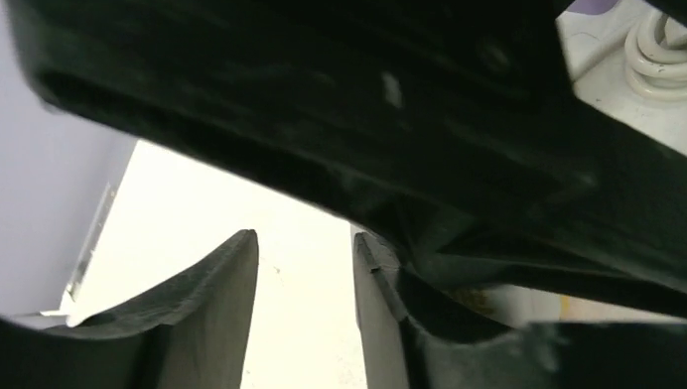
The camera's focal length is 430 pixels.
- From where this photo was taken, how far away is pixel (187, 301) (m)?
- 0.083 meters.
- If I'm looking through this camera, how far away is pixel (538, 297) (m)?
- 0.245 meters.
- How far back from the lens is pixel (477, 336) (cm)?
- 6.5 centimeters.
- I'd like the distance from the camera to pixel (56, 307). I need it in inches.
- 24.8 inches.
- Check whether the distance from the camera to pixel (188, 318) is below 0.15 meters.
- Yep.
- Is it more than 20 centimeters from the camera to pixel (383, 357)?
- Nope.
